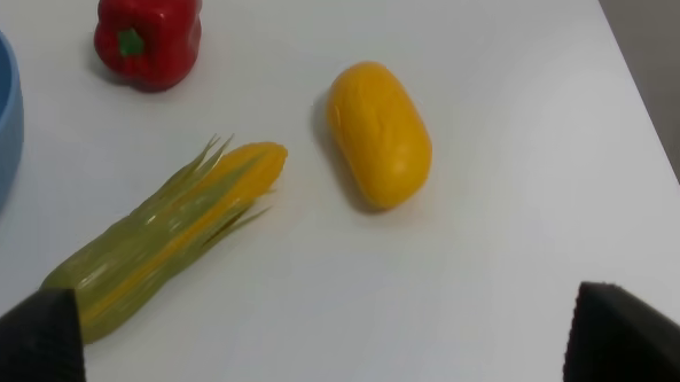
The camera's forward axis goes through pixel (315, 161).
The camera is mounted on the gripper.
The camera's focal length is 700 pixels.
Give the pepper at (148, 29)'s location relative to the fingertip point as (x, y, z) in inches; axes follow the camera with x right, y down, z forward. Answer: (-4.8, -4.9, 15.0)
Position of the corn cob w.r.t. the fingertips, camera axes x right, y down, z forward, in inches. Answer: (-4.6, 1.4, 11.0)
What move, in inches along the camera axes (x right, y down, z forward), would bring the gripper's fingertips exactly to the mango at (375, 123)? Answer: (1.5, -2.2, 13.4)
